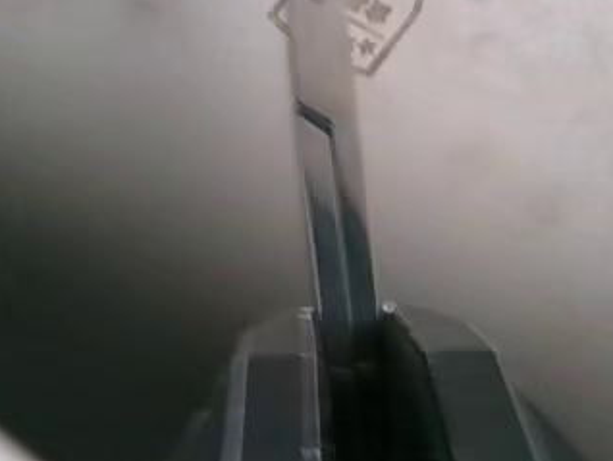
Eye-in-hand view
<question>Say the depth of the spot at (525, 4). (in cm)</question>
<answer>14.3 cm</answer>
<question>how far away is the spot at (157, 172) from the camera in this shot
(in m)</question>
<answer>0.120 m</answer>
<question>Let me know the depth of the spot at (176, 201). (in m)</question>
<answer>0.117 m</answer>
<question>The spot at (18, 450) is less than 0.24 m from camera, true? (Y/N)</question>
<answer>Y</answer>
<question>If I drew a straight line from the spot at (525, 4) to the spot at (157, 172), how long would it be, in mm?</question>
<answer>75 mm</answer>
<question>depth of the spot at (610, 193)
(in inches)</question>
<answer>5.1 in</answer>
